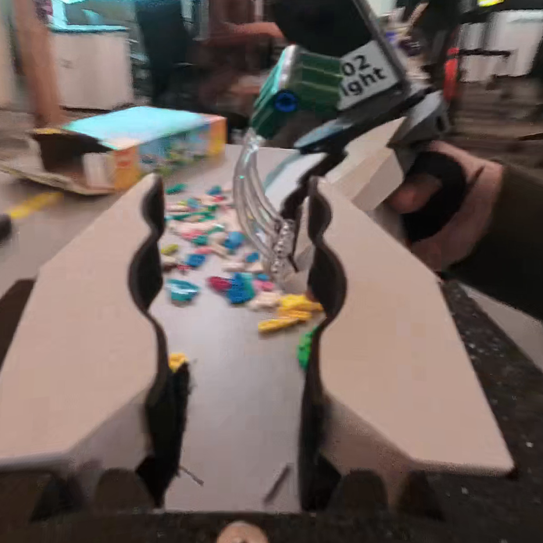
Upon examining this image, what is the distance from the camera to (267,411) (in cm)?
30.5

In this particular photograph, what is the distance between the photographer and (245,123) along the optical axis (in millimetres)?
2180

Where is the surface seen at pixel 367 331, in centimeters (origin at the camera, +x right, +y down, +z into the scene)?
(1.6, 1.0, 8.5)

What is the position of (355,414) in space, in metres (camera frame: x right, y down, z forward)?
(0.012, 0.020, 0.071)

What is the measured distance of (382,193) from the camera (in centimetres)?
17.9

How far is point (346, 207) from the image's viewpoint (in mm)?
117

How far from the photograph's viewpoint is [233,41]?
6.277 ft

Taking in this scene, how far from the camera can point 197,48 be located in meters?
1.898

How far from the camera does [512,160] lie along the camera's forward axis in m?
3.216

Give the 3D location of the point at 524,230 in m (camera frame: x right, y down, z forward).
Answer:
(0.142, -0.025, 0.276)

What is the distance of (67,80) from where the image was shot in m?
4.334

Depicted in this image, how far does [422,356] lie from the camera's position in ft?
0.266
